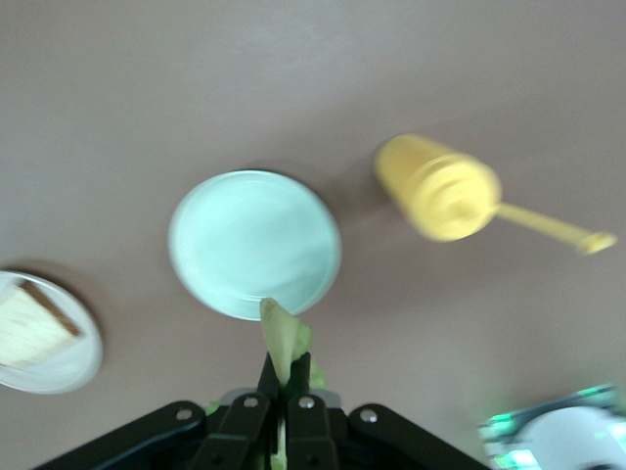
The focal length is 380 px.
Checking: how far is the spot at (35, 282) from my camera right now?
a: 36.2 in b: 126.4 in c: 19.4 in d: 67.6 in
c
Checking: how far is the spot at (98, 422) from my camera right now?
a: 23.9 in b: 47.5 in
a
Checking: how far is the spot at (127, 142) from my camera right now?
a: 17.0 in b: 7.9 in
a
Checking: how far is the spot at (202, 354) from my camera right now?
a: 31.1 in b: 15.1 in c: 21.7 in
c
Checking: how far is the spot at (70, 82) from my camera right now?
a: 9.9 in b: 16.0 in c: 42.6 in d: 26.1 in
b
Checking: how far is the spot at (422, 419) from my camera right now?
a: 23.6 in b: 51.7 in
a
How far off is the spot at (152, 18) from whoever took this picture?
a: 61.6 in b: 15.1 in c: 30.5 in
b
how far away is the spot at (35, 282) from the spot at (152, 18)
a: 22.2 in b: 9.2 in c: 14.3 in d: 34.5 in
c
